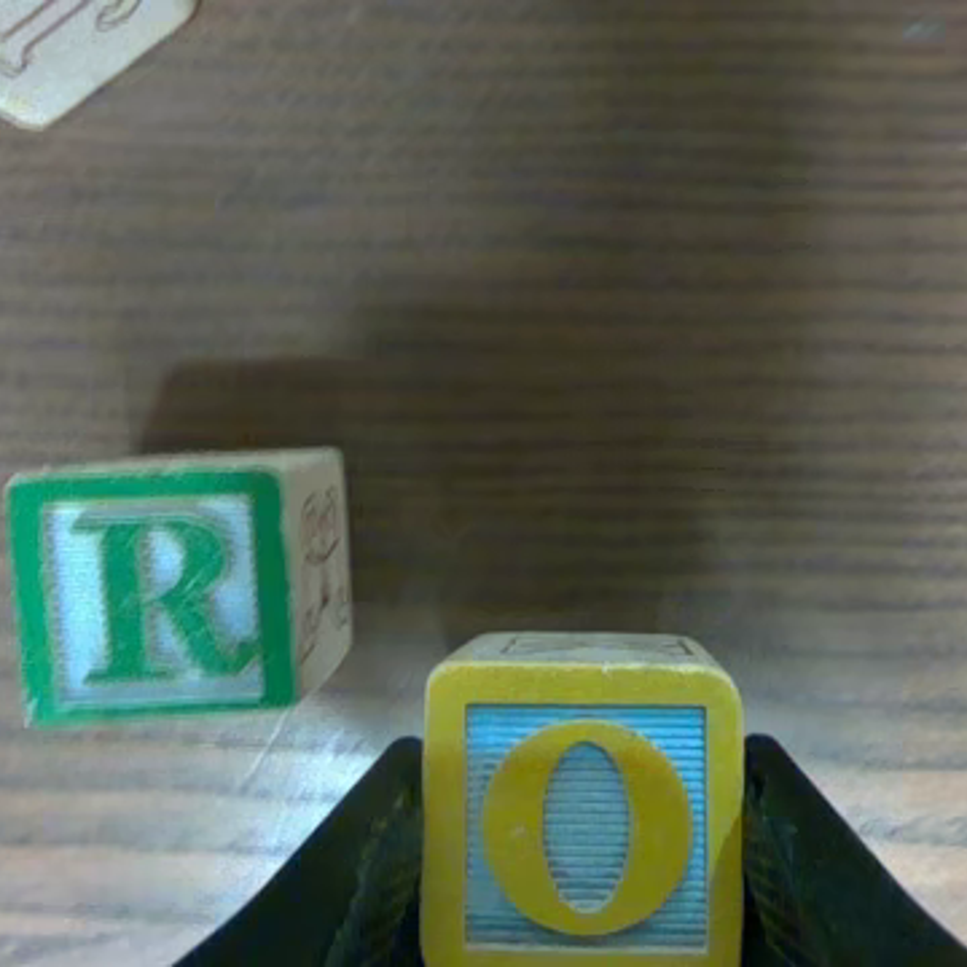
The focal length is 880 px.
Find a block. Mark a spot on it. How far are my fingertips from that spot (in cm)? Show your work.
Where the fingertips would meet: pixel (557, 793), depth: about 9.5 cm
Block: pixel (586, 723), depth: about 7.9 cm
Forward = object depth - fingertip depth = 7.9 - 9.5 = -1.6 cm
Right of the fingertips: about 0.3 cm
Down from the fingertips: about -1.2 cm
Distance = sqrt(forward^2 + right^2 + down^2) = sqrt((-1.6)^2 + 0.3^2 + (-1.2)^2) = 2.0 cm
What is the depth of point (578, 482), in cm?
12.5
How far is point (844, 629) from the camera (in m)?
0.129
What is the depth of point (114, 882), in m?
0.128
